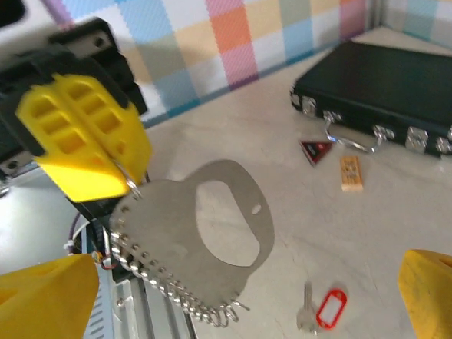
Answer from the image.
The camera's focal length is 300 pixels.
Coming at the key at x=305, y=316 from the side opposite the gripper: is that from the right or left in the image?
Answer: right
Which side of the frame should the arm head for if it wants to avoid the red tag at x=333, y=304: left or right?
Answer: left
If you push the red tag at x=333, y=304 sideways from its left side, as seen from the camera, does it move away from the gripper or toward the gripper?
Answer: away from the gripper
